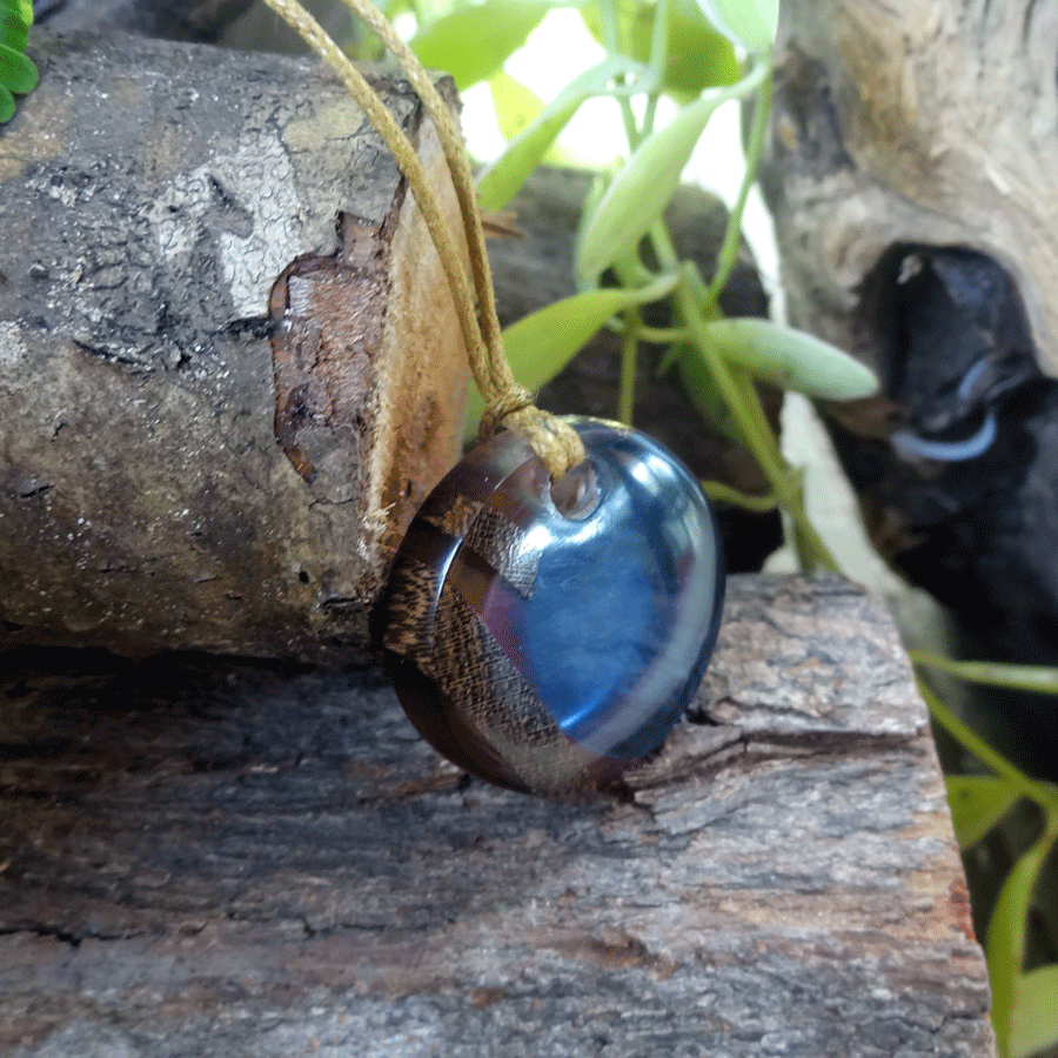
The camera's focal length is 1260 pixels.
Query: Am I right that the round pendant seen at 556,609 is wider than 80 millimetres? Format: JSON
Result: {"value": false}
Query: If you measured straight from the cord knot seen at 535,430 to the round pendant seen at 556,609 with a ruler, what would you get? Report lengths in millimetres. Format: JSON
Result: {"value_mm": 17}
Query: I'd like the real length of the cord knot seen at 535,430, please. Report lengths in millimetres. Format: JSON
Result: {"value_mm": 10}
